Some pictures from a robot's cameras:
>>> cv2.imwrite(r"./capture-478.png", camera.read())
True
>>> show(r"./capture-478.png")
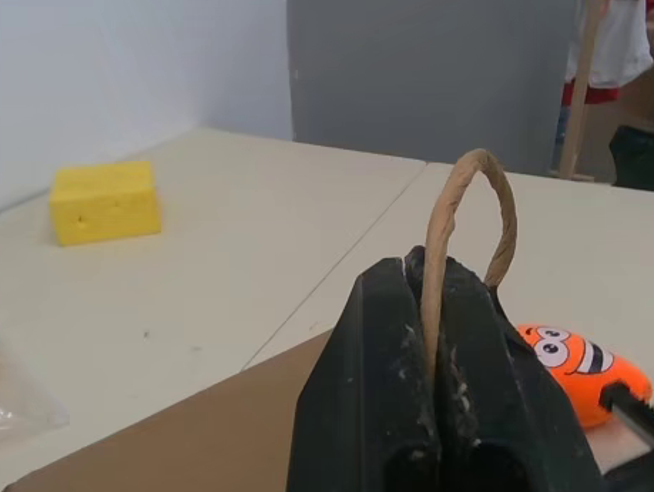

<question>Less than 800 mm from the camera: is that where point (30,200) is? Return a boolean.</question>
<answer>true</answer>
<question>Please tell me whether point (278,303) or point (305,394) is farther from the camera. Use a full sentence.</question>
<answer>Between point (305,394) and point (278,303), the one that lies farther from the camera is point (278,303).</answer>
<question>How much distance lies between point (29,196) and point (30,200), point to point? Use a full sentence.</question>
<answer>In the real scene, point (29,196) and point (30,200) are separated by 5 mm, point to point.</answer>
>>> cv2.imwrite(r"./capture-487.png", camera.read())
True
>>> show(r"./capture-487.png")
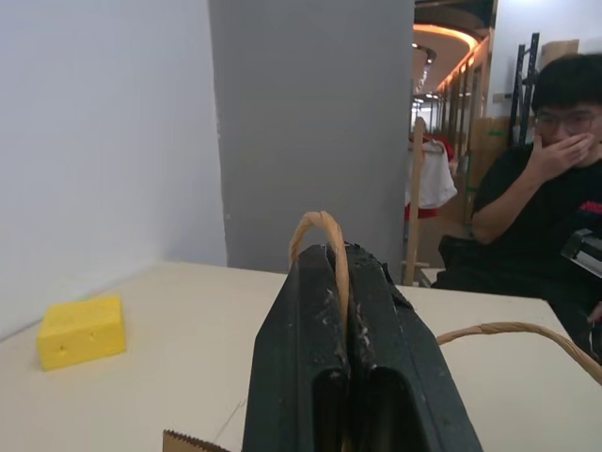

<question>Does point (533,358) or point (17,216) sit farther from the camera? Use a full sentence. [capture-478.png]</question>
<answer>Of point (533,358) and point (17,216), the one sitting further away is point (17,216).</answer>
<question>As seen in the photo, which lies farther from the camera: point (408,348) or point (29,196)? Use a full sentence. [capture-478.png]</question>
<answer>Of point (408,348) and point (29,196), the one sitting further away is point (29,196).</answer>
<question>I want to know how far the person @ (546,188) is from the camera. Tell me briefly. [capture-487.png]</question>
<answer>The person @ (546,188) sits 906 mm from the camera.</answer>
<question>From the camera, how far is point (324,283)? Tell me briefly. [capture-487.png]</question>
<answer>The range from the camera to point (324,283) is 72 mm.</answer>
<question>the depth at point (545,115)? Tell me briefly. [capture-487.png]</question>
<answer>Measured from the camera, point (545,115) is 864 mm away.</answer>
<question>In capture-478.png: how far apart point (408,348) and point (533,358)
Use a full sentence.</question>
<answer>The vector from point (408,348) to point (533,358) has a length of 16 mm.</answer>
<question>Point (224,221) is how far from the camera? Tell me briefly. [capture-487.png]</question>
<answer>The distance between the lens and point (224,221) is 1073 mm.</answer>
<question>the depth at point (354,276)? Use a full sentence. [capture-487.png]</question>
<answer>The distance between the camera and point (354,276) comes out to 74 mm.</answer>
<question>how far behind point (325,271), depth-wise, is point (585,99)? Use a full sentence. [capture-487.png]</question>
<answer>Measured from the camera, point (585,99) sits behind point (325,271) by 754 mm.</answer>
